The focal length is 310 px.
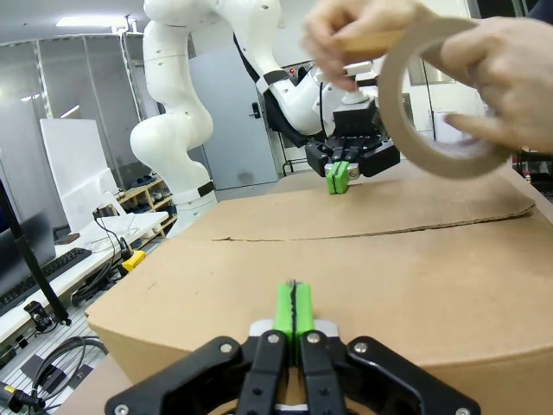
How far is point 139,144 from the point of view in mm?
624

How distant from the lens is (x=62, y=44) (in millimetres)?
2182

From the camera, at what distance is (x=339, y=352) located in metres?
0.100

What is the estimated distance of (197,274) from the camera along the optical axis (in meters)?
0.216

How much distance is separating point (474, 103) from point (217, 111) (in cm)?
330.8

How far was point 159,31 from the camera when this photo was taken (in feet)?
1.874

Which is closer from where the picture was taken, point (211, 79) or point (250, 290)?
point (250, 290)

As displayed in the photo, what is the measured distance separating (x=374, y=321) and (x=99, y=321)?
186 mm

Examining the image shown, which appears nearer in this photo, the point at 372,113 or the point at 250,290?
the point at 250,290

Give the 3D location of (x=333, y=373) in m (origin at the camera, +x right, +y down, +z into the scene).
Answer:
(0.017, 0.048, 0.085)

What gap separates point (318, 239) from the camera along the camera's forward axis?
9.43 inches

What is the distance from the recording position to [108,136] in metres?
2.860

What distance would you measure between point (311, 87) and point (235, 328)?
1.511 feet

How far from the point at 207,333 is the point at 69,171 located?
3.105 ft

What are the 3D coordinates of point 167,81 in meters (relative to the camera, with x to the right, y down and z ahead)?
(-0.253, -0.308, 0.636)

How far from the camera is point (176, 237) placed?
315 millimetres

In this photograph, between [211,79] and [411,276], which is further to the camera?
[211,79]

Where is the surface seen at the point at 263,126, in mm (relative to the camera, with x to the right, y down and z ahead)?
(-162, -1106, 3749)

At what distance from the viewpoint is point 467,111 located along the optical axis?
3162 millimetres

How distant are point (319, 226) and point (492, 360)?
7.16 inches

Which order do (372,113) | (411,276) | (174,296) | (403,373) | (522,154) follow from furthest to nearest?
(522,154) > (372,113) > (174,296) > (411,276) > (403,373)

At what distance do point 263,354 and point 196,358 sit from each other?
0.074 feet

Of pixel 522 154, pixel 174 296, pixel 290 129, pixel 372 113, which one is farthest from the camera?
pixel 522 154
